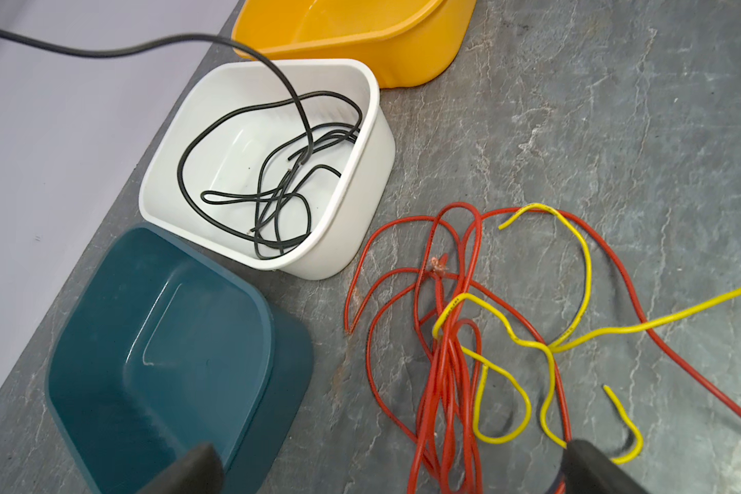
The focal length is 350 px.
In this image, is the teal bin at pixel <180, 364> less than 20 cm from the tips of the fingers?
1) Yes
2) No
2) No

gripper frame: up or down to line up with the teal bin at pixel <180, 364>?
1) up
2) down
2) down

